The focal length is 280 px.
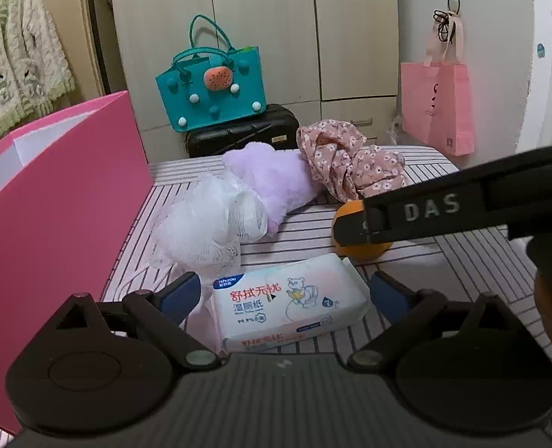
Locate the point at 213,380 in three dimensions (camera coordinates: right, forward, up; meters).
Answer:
(-0.013, 0.050, -0.032)

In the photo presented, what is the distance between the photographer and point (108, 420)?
35 millimetres

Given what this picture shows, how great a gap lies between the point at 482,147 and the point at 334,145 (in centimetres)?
68.8

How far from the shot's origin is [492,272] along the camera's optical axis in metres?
0.163

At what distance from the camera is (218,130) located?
80.1 cm

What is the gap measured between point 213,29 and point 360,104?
639mm

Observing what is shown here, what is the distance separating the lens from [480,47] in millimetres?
496

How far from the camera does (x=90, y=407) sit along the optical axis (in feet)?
0.119

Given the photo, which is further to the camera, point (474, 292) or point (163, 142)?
point (163, 142)

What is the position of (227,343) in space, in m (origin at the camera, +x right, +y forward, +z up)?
(-0.025, 0.134, -0.061)

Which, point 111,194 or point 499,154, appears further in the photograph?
point 499,154

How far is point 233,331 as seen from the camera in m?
0.136

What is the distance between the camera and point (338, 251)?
0.635 feet

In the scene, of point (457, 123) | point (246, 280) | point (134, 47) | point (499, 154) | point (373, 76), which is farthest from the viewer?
point (373, 76)

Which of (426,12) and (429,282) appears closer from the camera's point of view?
(429,282)

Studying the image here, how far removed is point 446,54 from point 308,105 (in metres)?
0.549

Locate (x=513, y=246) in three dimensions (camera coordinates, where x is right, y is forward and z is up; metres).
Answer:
(0.200, 0.178, -0.022)

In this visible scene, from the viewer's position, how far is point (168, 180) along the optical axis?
0.304 m

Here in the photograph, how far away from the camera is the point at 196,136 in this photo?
2.624 ft

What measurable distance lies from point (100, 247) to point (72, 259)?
0.121 ft

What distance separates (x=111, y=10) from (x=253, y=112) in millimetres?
904

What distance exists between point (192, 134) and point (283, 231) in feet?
2.291

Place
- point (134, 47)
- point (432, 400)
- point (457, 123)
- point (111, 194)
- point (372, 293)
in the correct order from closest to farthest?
1. point (432, 400)
2. point (372, 293)
3. point (111, 194)
4. point (457, 123)
5. point (134, 47)
